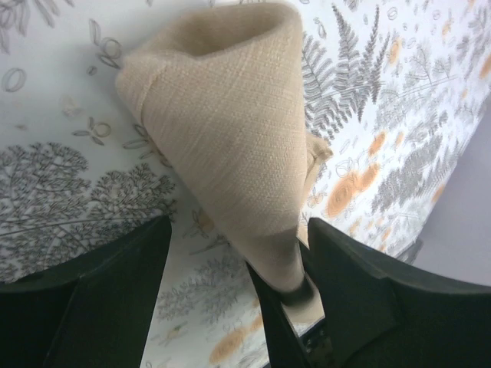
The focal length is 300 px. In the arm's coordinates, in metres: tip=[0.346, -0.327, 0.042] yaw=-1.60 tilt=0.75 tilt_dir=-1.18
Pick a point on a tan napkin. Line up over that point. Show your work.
Tan napkin: pixel (213, 86)
Where the gripper would land: (208, 200)
Error right in the picture ≈ -0.016 m
Error up in the picture ≈ 0.072 m
Picture right, in the arm's axes = (cos(yaw), sin(yaw)) = (cos(-1.60), sin(-1.60)) = (-0.029, -1.000)
Picture up, in the arm's axes = (-sin(yaw), cos(yaw)) = (1.000, -0.029)
Move = error right × picture right + error up × picture up = -0.016 × (-0.029, -1.000) + 0.072 × (1.000, -0.029) = (0.072, 0.014) m
Goal = tip + move = (0.346, -0.327) + (0.072, 0.014) = (0.418, -0.313) m
Distance to move = √(0.072² + 0.014²) = 0.073 m
Lined up before the move (within 0.02 m)? 0.073 ≥ 0.02, so no
